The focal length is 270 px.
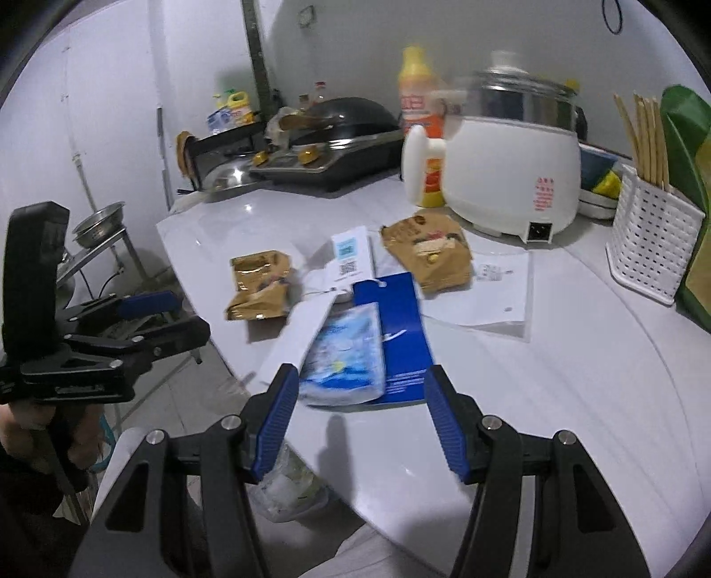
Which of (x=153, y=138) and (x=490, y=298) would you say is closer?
(x=490, y=298)

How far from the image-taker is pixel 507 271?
0.731ft

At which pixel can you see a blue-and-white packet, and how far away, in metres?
(356, 351), 0.165 metres

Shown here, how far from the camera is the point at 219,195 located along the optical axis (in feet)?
2.19

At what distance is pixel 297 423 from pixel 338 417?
2.6 cm

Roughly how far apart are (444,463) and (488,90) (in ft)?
1.00

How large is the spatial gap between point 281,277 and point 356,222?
163 mm

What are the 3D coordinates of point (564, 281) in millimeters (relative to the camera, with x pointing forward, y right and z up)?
(209, 196, 15)

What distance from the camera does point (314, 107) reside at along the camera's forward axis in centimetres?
56.5

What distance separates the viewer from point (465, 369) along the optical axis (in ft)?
0.53

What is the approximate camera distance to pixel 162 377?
1.10 m

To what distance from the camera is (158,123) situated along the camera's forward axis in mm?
977

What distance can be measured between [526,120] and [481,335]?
0.680 feet

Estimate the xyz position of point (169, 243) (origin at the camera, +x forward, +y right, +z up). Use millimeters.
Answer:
(466, -403, 114)

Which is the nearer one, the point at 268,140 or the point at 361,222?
the point at 361,222

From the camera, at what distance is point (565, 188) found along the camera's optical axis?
0.21 m

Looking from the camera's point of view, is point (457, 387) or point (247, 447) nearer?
point (247, 447)

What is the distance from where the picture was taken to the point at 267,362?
0.18 metres
